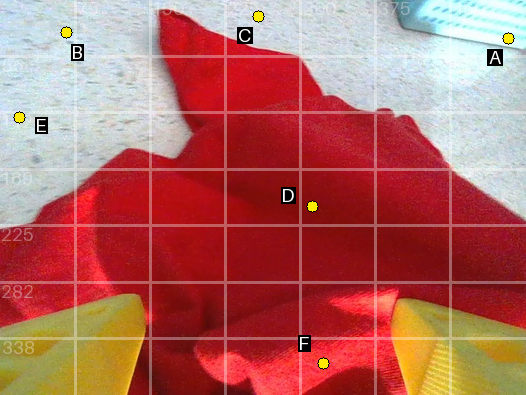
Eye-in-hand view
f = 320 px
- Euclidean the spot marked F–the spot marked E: 0.229 m.
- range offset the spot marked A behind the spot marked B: 0.230 m.
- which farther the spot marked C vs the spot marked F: The spot marked C.
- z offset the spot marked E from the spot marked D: 0.063 m.
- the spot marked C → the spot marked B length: 0.167 m.
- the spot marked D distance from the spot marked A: 0.517 m.
